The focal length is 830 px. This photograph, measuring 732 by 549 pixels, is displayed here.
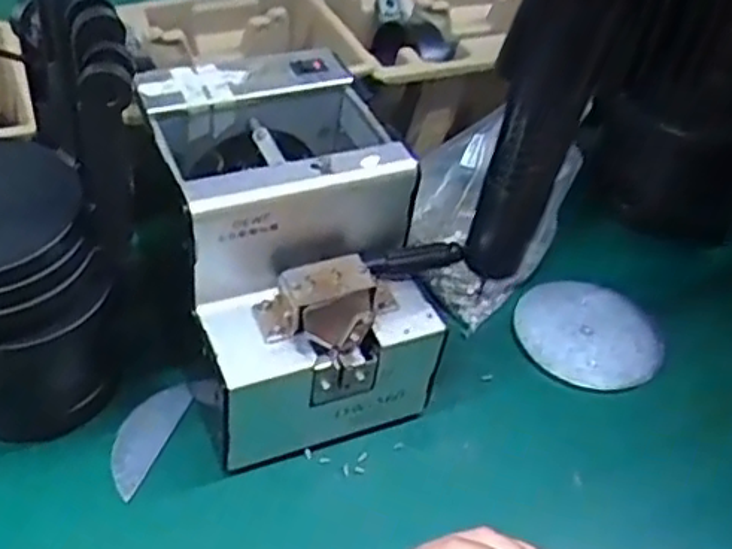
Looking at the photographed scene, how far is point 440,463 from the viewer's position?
0.487 meters

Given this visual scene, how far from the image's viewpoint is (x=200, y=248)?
0.403 meters

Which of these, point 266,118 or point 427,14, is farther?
point 427,14

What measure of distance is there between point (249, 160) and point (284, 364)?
0.130 metres

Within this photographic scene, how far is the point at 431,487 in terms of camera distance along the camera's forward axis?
477 millimetres

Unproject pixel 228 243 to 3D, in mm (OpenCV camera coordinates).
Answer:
(-68, -15, 410)

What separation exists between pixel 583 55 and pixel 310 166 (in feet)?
0.634

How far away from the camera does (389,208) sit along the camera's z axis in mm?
447

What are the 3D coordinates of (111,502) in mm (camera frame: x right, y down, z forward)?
(-135, 121, 436)

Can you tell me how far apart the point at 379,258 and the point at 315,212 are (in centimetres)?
4.9

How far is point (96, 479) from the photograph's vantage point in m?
0.441

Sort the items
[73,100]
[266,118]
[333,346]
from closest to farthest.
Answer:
[73,100]
[333,346]
[266,118]

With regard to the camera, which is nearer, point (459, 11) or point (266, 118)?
point (266, 118)

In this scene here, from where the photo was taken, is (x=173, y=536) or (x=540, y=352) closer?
(x=173, y=536)

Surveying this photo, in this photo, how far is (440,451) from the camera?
490 millimetres

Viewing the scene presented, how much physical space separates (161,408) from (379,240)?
0.156m

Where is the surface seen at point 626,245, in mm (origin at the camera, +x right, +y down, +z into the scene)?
(194, -22, 634)

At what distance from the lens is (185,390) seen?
1.583 feet

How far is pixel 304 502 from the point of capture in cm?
45.8

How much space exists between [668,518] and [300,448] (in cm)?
21.3

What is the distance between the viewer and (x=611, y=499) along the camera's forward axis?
488mm

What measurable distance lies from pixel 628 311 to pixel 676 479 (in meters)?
0.128

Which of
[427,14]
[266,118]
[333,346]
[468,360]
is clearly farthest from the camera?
[427,14]
